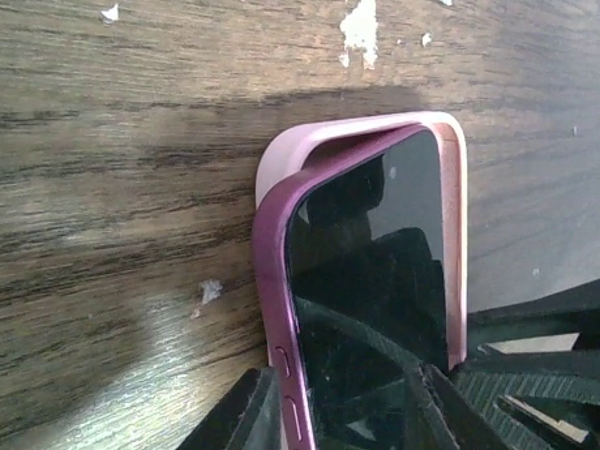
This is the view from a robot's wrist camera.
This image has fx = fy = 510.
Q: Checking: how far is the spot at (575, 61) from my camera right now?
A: Approximately 24.3 cm.
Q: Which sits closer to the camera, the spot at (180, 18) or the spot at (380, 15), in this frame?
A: the spot at (180, 18)
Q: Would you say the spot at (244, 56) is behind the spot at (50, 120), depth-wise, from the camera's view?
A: yes
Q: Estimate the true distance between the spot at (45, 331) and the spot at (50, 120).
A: I'd say 3.6 cm.
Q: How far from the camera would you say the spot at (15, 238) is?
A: Somewhere near 8.5 cm.
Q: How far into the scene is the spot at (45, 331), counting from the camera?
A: The camera is 9.0 cm from the spot at (45, 331).
